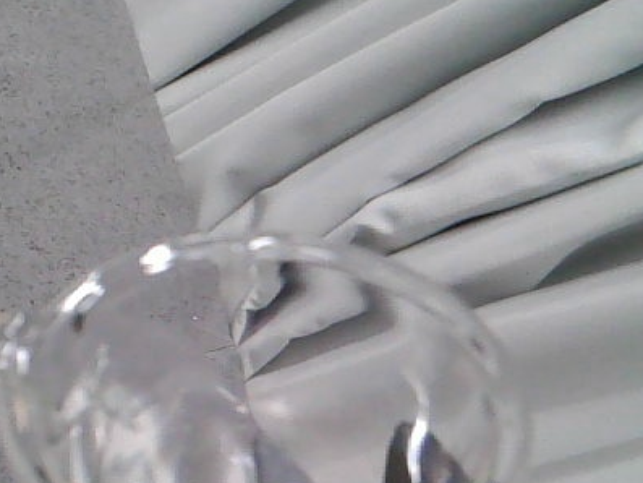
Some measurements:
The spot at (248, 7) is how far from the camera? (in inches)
22.7 in

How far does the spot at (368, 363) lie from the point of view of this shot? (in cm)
13.8 cm

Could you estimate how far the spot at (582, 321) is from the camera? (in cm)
48.1 cm

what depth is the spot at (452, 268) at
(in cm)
49.9 cm

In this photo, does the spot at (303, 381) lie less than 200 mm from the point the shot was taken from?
yes

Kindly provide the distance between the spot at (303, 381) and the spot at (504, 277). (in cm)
39.1 cm

